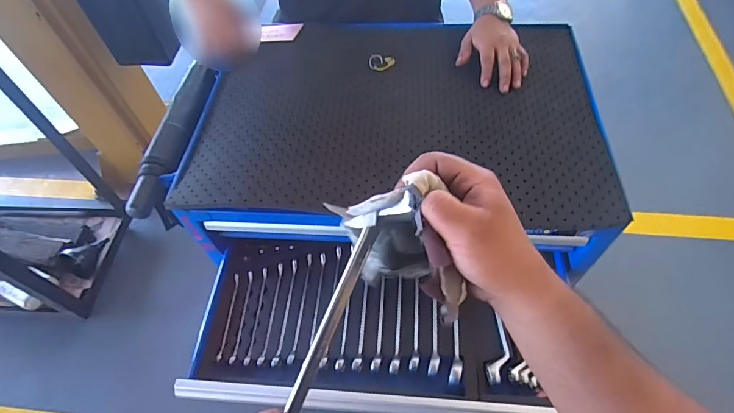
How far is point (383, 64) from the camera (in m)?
0.777
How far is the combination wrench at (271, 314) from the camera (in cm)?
69.6
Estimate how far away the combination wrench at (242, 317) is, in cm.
69.5
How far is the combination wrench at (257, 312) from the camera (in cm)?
69.6
